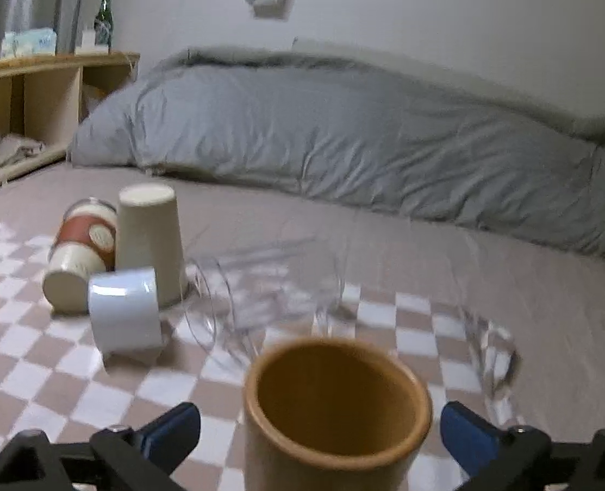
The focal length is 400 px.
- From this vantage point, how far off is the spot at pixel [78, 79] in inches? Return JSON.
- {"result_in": 39.5}
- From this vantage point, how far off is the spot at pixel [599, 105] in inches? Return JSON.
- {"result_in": 44.4}
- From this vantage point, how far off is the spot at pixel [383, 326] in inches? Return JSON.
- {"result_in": 15.1}
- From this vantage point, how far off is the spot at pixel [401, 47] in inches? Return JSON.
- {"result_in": 47.0}
